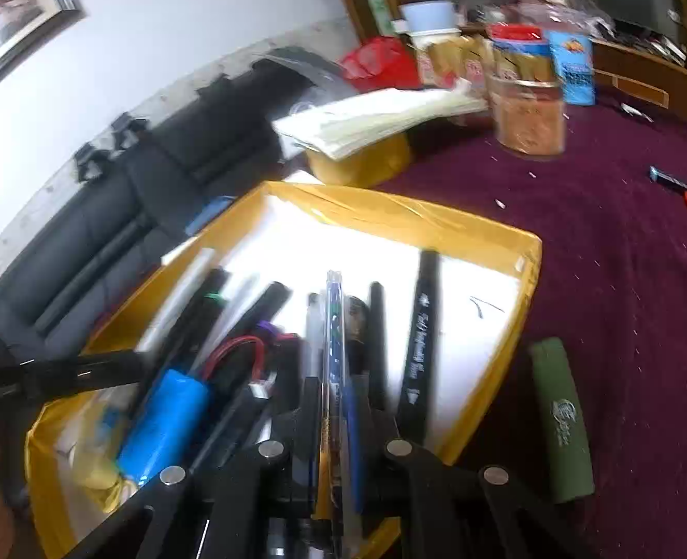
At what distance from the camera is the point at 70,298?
0.782m

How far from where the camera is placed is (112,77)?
80.5cm

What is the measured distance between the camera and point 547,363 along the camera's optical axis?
0.126 m

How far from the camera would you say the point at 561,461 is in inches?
3.61

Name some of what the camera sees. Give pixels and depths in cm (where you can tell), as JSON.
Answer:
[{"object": "black sofa", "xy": [161, 205], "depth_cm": 91.7}, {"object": "maroon tablecloth", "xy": [638, 293]}, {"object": "blue battery pack", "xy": [166, 422], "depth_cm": 12.9}, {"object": "clear patterned pen", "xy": [335, 319]}, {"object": "green cylinder", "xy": [562, 422], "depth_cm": 10.2}]

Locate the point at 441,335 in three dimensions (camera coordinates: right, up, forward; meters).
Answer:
(0.052, -0.029, 0.163)

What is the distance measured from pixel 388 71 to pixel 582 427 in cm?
103.9

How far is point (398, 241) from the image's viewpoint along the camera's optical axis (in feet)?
0.707

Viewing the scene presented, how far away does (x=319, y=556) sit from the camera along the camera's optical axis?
9.4 cm

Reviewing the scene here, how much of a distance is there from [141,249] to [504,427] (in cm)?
108.9

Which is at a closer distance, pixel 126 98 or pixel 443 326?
pixel 443 326

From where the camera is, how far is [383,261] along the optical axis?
21.0 centimetres

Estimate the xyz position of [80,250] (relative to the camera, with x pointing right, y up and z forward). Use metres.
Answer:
(-0.863, 0.119, 0.785)

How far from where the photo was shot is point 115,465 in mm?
133

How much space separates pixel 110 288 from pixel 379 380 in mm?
1049

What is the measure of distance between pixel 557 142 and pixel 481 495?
0.319 m

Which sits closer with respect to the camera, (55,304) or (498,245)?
(498,245)

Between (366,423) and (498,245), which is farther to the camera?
(498,245)
